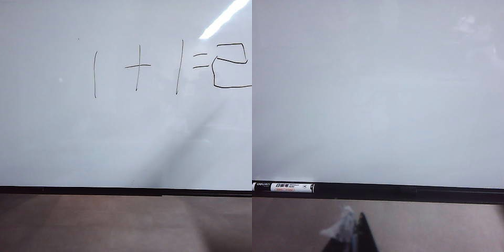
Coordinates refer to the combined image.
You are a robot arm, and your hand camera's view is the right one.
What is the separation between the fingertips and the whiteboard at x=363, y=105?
My estimate: 0.308 metres.
